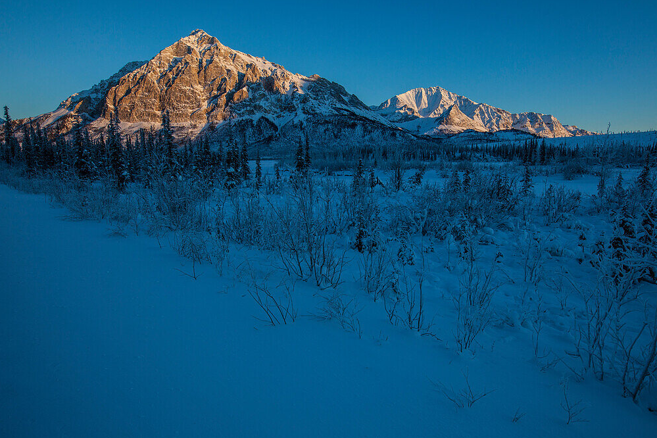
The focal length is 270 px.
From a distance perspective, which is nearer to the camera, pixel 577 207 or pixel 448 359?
pixel 448 359

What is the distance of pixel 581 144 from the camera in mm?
53676

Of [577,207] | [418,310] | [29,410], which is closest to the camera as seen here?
[29,410]

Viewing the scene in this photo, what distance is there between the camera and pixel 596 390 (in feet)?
6.45

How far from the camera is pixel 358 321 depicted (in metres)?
2.46

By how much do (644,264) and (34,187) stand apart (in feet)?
74.4

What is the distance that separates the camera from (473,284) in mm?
3937

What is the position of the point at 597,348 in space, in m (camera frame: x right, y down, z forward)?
(2.55, 1.23, 2.49)

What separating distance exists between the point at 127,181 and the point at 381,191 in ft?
67.2

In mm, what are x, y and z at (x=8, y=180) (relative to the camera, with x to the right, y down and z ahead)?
(-23352, -2777, 20833)

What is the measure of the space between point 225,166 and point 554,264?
2866cm

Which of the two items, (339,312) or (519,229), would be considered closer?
(339,312)

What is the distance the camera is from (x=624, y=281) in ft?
7.73

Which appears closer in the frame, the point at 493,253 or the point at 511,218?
the point at 493,253

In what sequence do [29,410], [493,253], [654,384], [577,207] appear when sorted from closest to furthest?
1. [29,410]
2. [654,384]
3. [493,253]
4. [577,207]

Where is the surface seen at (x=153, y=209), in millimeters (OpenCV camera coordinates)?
(-5199, -271, 8350)

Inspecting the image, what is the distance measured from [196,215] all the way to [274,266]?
4.06 metres

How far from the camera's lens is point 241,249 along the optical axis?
533cm

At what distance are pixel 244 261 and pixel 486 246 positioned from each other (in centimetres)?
518

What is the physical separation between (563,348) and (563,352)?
0.31ft

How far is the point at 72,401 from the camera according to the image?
159cm

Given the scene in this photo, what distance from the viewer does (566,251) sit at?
5.23 m

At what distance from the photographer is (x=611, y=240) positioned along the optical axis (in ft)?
14.0
